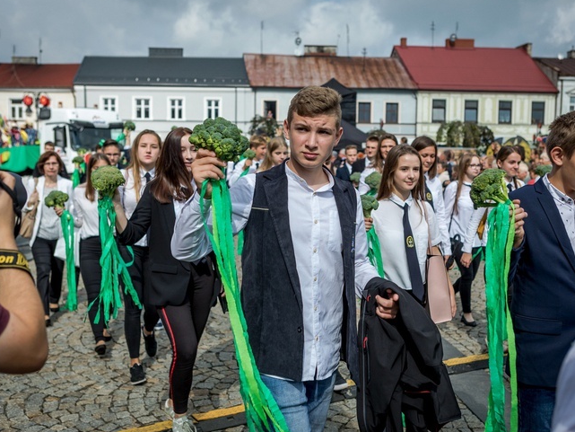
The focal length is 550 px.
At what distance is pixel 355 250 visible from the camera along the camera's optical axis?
2.83 m

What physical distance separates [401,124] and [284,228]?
42.0 m

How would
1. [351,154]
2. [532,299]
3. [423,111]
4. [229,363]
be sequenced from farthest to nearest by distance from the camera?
[423,111] > [351,154] > [229,363] > [532,299]

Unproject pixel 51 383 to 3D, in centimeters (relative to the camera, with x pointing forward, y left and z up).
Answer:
(507, 216, -153)

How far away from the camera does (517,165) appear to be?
6967 millimetres

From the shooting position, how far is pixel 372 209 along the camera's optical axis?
441cm

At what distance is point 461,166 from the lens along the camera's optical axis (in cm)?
691

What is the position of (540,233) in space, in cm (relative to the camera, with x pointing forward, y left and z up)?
(287, -134, -9)

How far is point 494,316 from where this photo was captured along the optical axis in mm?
2947

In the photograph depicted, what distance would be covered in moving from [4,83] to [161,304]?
166 feet

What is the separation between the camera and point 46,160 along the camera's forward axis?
7.05 meters

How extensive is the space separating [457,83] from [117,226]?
43.0 meters

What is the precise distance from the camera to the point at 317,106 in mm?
2558

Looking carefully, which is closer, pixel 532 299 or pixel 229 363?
pixel 532 299

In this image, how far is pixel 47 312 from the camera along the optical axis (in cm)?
691

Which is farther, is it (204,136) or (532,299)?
(532,299)

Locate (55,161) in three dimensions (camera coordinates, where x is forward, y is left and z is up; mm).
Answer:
(7091, 2967, 699)

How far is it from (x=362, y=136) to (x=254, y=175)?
14.0m

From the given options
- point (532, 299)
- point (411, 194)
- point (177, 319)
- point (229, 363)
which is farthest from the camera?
point (229, 363)

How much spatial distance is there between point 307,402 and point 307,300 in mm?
527

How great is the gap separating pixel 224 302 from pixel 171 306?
648mm

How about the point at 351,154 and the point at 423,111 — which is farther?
the point at 423,111

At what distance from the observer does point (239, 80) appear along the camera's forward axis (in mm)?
42259
